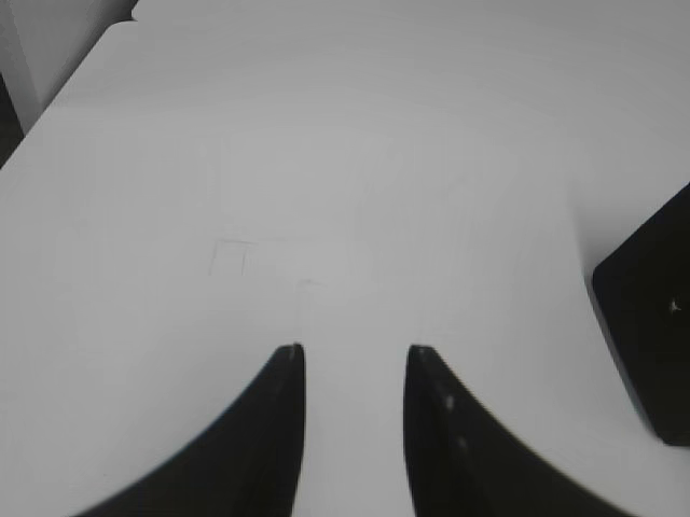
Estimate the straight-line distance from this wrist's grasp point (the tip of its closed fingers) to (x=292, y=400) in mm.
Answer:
28

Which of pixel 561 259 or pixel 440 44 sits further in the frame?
pixel 440 44

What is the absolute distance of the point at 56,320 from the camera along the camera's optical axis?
0.326 metres

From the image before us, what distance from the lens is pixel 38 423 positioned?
286 mm

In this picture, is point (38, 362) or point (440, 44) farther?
point (440, 44)

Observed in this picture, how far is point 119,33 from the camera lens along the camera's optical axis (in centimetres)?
54.9

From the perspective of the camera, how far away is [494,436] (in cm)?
8.2

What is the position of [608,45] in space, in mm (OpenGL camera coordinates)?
(316, 241, -649)

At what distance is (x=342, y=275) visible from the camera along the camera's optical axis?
1.229 feet

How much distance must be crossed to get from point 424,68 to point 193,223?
1.052ft

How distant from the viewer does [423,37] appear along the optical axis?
2.026 ft

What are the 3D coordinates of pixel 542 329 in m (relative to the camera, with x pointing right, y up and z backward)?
(0.132, -0.058, -0.361)

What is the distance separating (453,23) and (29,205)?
1.661ft

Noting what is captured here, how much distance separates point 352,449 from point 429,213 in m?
0.202

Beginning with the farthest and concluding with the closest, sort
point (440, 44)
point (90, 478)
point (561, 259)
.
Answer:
point (440, 44)
point (561, 259)
point (90, 478)

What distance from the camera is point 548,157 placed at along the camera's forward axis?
49.0 cm

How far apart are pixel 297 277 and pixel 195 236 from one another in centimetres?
8.0

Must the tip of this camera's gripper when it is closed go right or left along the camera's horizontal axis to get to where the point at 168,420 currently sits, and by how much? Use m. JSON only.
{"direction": "left", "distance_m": 0.101}

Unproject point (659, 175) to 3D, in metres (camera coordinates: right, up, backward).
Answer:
(0.283, 0.063, -0.487)

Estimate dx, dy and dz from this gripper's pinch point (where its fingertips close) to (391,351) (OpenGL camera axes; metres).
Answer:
(0.026, -0.036, -0.217)

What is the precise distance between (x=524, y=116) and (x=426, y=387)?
1.600 feet

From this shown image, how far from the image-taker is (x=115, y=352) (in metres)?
0.316

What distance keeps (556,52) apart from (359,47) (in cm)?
23.7

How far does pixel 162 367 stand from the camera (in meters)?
0.313

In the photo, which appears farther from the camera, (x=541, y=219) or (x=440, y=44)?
(x=440, y=44)

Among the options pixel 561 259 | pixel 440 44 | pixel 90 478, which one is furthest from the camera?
pixel 440 44

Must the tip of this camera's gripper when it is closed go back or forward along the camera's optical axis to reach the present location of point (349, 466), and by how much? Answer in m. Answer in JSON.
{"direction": "forward", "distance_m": 0.165}
